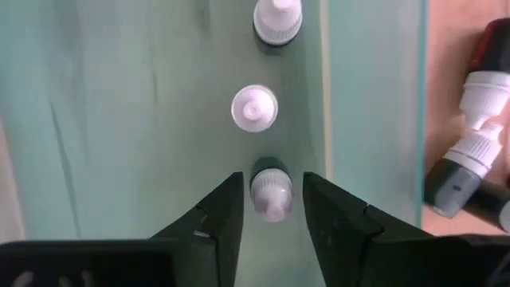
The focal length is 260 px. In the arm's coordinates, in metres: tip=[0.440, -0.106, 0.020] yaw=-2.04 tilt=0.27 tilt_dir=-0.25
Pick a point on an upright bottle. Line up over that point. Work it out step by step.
Upright bottle: at (270, 191)
Where the gripper would land: (278, 185)
Offset right in the picture ≈ -0.003 m
Offset up in the picture ≈ 0.001 m
Picture right, in the arm's axes = (cos(yaw), sin(yaw)) = (cos(-2.04), sin(-2.04)) = (-0.452, -0.892)
Picture up, in the arm's axes = (-sin(yaw), cos(yaw)) = (0.892, -0.452)
Move = offset right × picture right + offset up × picture up = -0.003 × (-0.452, -0.892) + 0.001 × (0.892, -0.452) = (0.002, 0.002) m
New position = tip + move = (0.440, -0.106) + (0.002, 0.002) = (0.442, -0.104) m
Length of the move = √(0.002² + 0.002²) = 0.003 m
Lined up to begin with (within 0.02 m)? 0.003 < 0.02, so yes
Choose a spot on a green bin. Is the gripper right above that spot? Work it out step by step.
Green bin: at (119, 119)
Where the gripper would land: (278, 185)
Offset right in the picture ≈ -0.081 m
Offset up in the picture ≈ 0.026 m
Picture right, in the arm's axes = (cos(yaw), sin(yaw)) = (cos(-2.04), sin(-2.04)) = (-0.452, -0.892)
Picture up, in the arm's axes = (-sin(yaw), cos(yaw)) = (0.892, -0.452)
Move = offset right × picture right + offset up × picture up = -0.081 × (-0.452, -0.892) + 0.026 × (0.892, -0.452) = (0.060, 0.060) m
New position = tip + move = (0.440, -0.106) + (0.060, 0.060) = (0.500, -0.046) m
Length of the move = √(0.060² + 0.060²) = 0.085 m
Lined up (within 0.02 m)? 0.085 ≥ 0.02, so no
